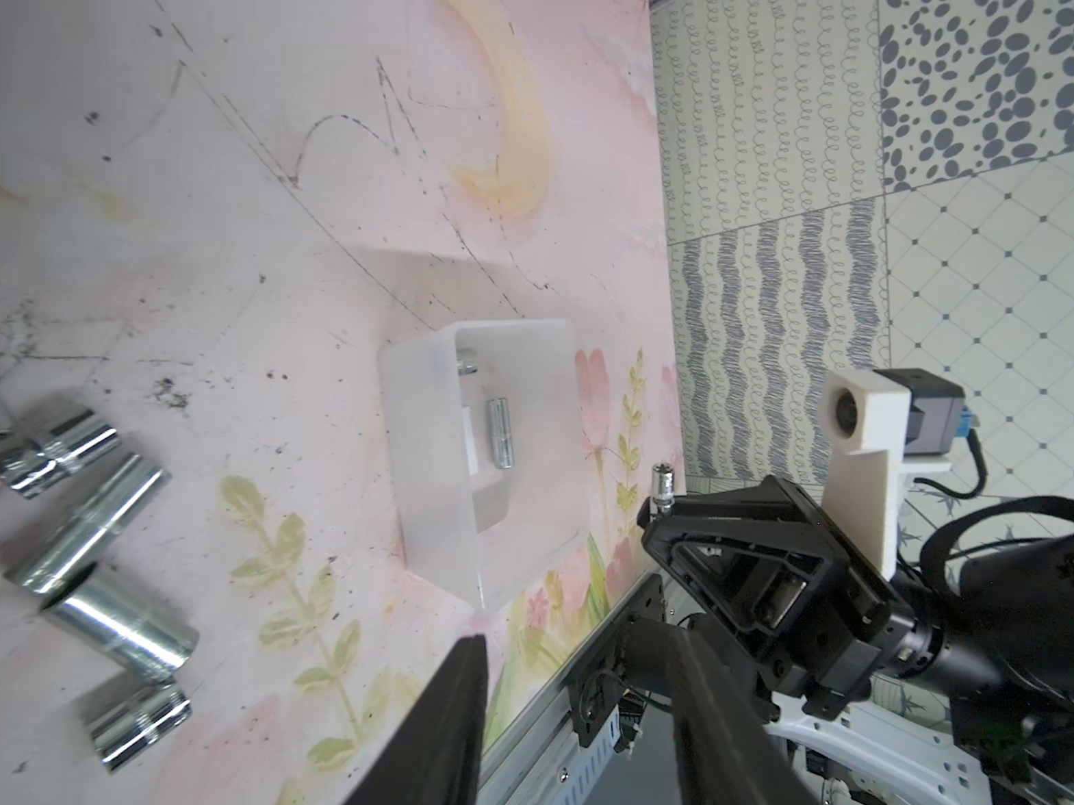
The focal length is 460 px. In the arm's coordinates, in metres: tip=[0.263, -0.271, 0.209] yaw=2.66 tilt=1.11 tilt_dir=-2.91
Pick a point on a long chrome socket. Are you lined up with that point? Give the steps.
Long chrome socket: at (101, 608)
Spot straight below the gripper: (207, 566)
Gap right in the image ≈ -0.036 m
Gap up in the image ≈ -0.007 m
Image right, in the arm's axes = (cos(yaw), sin(yaw)) = (cos(2.66), sin(2.66)) = (-0.886, 0.463)
Image up, in the arm's axes = (-sin(yaw), cos(yaw)) = (-0.463, -0.886)
Move = gap right * image right + gap up * image up = -0.036 * (-0.886, 0.463) + (-0.007) * (-0.463, -0.886) = (0.035, -0.010) m
New position = tip + move = (0.263, -0.271) + (0.035, -0.010) = (0.298, -0.281) m
Distance to move = sqrt(0.035^2 + (-0.010)^2) = 0.036 m
Lined up (within 0.02 m)? 0.036 >= 0.02, so no
